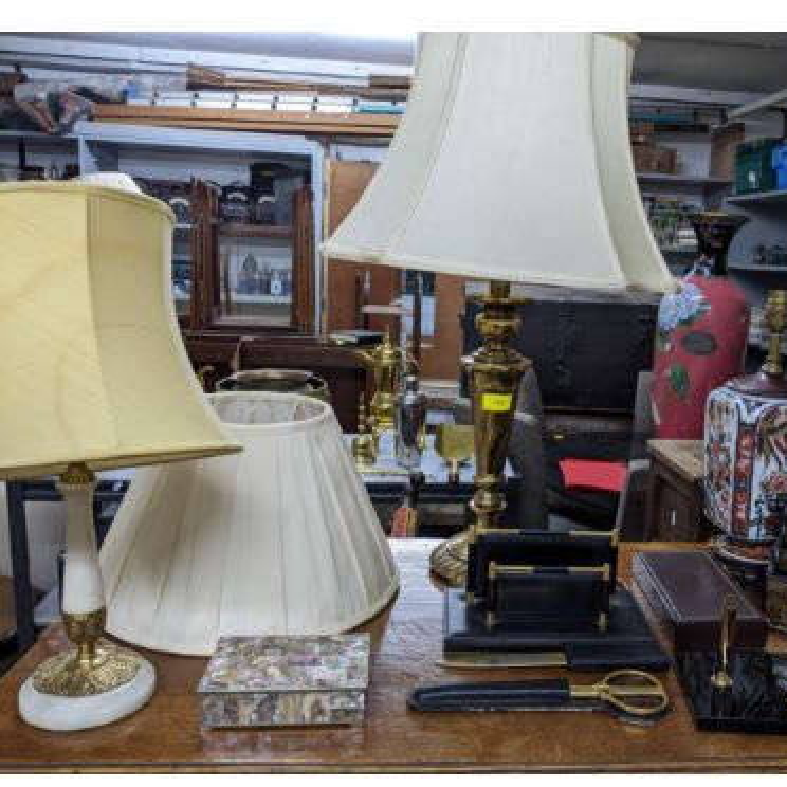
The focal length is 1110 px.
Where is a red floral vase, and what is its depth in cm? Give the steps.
Location: (699, 333)
Endpoints: (675, 438), (724, 214)
Apparent span = sqrt((724 - 675)^2 + (438 - 214)^2) = 229 px
Real span ≈ 46.2 cm
Depth = focal length * real span / apparent span = 1110 * 46.2 / 229 = 223.9 cm
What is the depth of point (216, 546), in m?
1.023
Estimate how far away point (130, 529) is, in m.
1.048
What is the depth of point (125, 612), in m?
1.046
